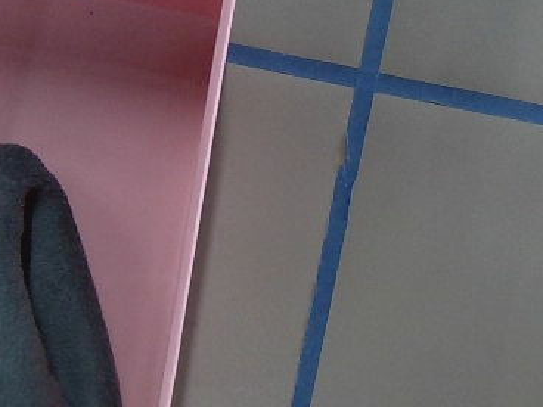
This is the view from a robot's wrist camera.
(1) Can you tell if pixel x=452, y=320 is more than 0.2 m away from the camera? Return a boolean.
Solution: true
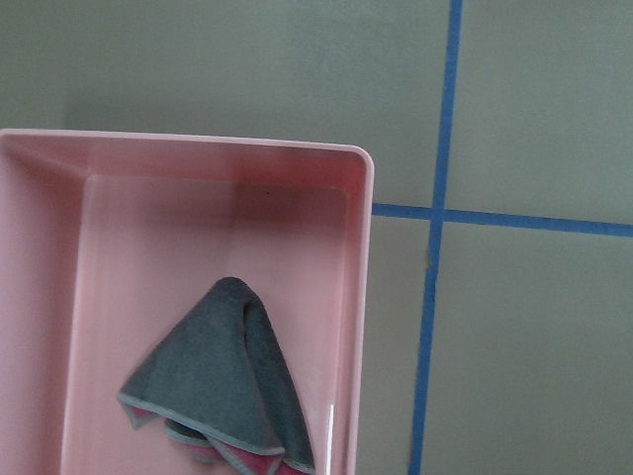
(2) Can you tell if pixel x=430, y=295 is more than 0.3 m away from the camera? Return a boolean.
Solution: true
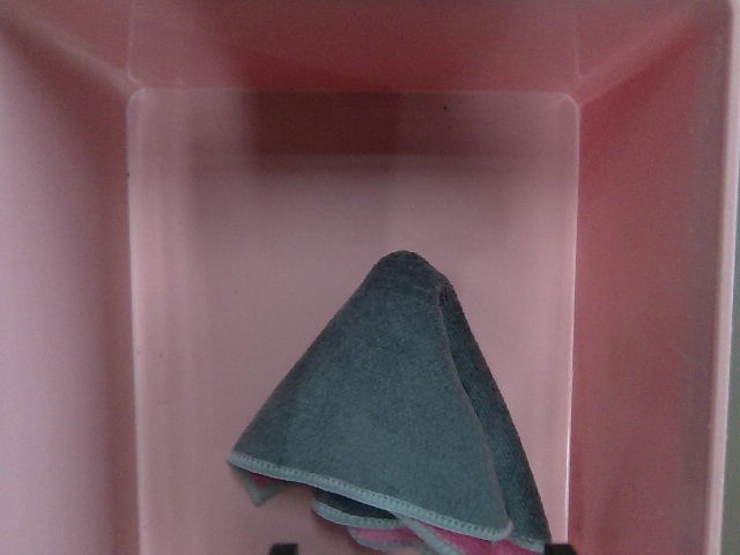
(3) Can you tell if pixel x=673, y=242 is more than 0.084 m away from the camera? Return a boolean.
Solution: true
